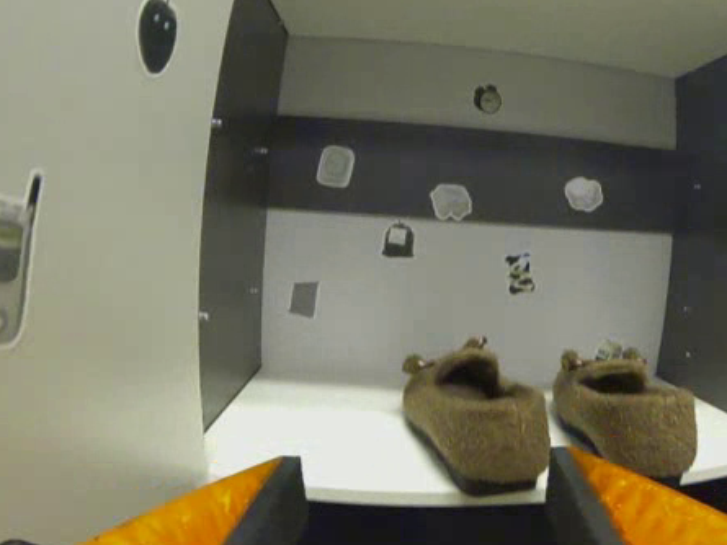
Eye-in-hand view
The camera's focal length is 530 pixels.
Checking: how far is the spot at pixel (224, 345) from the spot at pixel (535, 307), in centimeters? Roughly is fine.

38

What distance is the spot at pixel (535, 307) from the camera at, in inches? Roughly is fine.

25

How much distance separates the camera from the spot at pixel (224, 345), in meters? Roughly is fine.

0.47

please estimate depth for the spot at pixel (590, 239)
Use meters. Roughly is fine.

0.60

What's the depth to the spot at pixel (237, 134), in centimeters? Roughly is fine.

44

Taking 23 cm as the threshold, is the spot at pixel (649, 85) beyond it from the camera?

Yes

